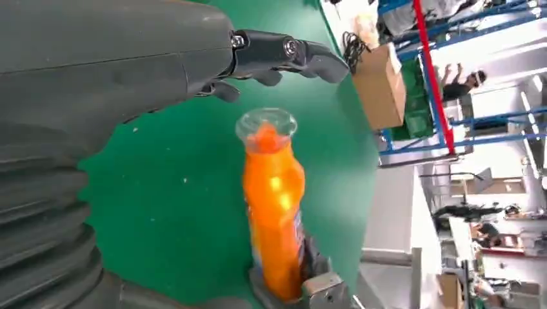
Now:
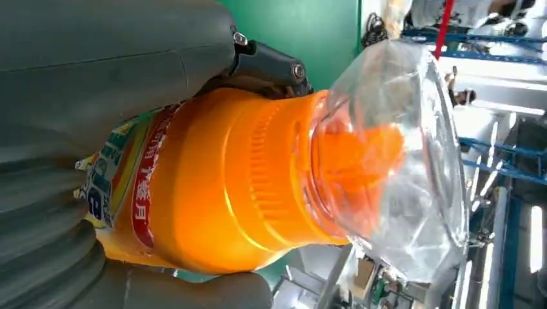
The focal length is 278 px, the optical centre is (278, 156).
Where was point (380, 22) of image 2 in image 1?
[355, 36]
